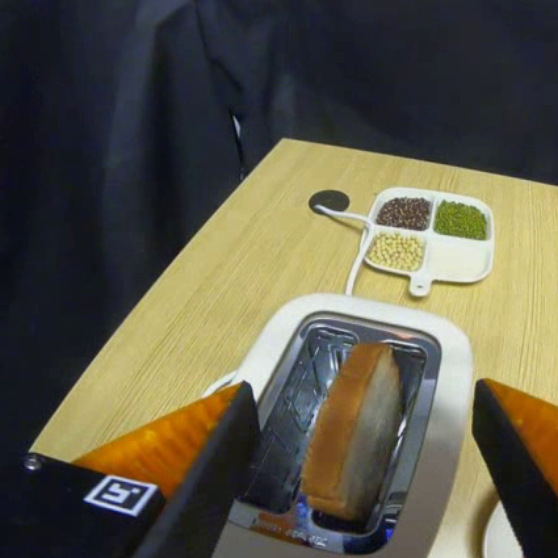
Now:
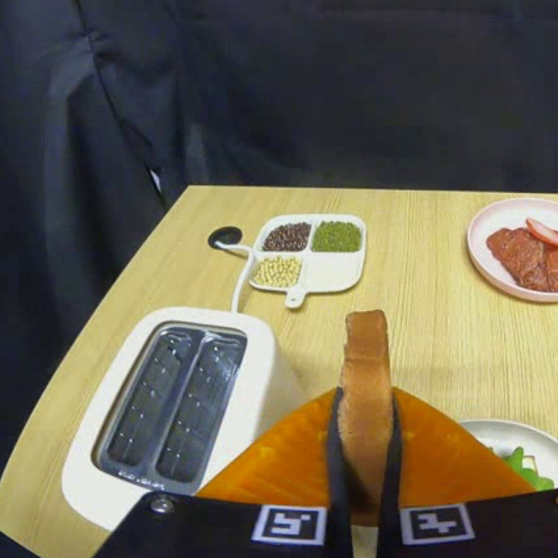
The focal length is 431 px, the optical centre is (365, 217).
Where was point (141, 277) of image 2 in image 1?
[227, 235]
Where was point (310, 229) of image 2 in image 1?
[430, 207]
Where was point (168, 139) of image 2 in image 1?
[260, 86]
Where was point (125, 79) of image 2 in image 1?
[224, 15]
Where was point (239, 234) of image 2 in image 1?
[346, 200]
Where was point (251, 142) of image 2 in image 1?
[355, 103]
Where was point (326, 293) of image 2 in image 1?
[452, 283]
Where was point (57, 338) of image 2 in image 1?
[97, 287]
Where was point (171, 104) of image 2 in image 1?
[270, 51]
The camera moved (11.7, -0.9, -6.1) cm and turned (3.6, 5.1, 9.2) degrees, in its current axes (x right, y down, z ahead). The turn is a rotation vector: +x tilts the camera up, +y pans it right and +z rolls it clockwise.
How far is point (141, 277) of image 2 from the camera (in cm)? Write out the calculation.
In image 1: (227, 235)
Lens distortion: too large to triangulate
Depth by eye ≈ 56.8 cm
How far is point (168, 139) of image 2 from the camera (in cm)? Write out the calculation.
In image 1: (260, 86)
Lens distortion: too large to triangulate
Depth by eye ≈ 94.4 cm
